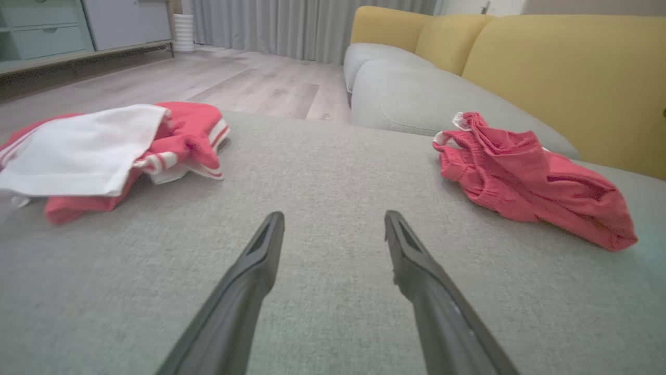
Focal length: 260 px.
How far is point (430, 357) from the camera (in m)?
0.066
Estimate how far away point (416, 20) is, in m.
2.367
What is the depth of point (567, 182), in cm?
20.6
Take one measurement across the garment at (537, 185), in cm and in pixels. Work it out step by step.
Real span ≈ 7.2 cm
Opposite edges: (520, 221), (553, 152)
Span in the image = √((553 - 520)² + (221 - 152)²) = 76 px
